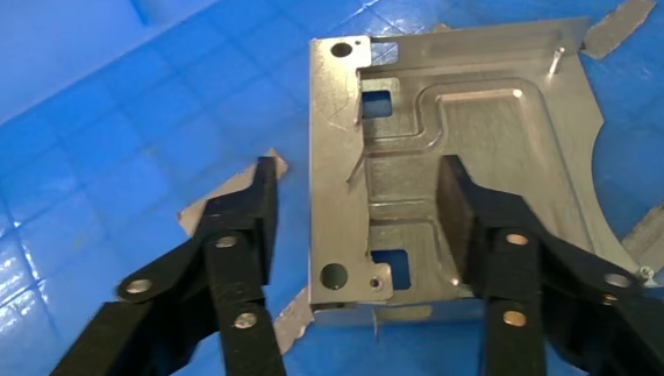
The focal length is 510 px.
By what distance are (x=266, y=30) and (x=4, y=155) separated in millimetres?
177

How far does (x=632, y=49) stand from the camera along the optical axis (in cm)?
27.7

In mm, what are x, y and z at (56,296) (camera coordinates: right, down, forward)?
(-132, 52, 243)

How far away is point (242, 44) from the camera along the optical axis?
1.048ft

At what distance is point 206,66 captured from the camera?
31.2cm

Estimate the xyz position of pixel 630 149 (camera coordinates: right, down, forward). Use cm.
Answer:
(14.4, -1.9, 24.5)

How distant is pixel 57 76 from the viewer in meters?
0.313

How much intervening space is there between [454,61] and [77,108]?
0.228 m

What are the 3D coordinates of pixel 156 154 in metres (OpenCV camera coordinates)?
(-0.098, -0.019, 0.280)

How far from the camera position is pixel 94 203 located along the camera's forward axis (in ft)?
0.879

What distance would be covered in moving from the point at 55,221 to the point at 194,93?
0.105 metres

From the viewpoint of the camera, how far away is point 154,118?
29.5 cm

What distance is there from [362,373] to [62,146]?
216 millimetres

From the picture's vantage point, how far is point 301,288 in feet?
0.746

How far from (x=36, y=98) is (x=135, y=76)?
0.211ft

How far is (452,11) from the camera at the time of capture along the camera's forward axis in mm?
311

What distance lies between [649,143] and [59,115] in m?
0.330

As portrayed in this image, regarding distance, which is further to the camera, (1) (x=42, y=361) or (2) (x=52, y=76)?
(2) (x=52, y=76)

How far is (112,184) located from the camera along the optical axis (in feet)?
0.897

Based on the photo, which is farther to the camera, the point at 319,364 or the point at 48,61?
the point at 48,61

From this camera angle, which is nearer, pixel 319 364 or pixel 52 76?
pixel 319 364
